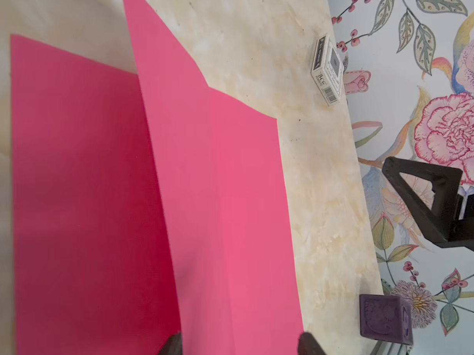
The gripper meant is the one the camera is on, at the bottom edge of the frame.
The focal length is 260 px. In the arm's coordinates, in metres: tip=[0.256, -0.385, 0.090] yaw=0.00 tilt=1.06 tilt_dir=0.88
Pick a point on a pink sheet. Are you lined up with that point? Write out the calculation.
Pink sheet: pixel (234, 146)
Where the gripper would land if lowered vertically: (136, 325)
Error right in the picture ~ 0.075 m
Error up in the picture ~ 0.129 m
Picture right, in the arm's axes = (cos(yaw), sin(yaw)) = (cos(0.00), sin(0.00)) = (1.000, 0.000)
Picture up, in the arm's axes = (-sin(yaw), cos(yaw)) = (0.000, 1.000)
Move = error right * picture right + error up * picture up = 0.075 * (1.000, 0.000) + 0.129 * (0.000, 1.000) = (0.075, 0.129) m
Goal = tip + move = (0.256, -0.385) + (0.075, 0.129) = (0.331, -0.256) m
Distance to move = sqrt(0.075**2 + 0.129**2) = 0.149 m
Lined up (within 0.02 m)? 0.149 >= 0.02, so no
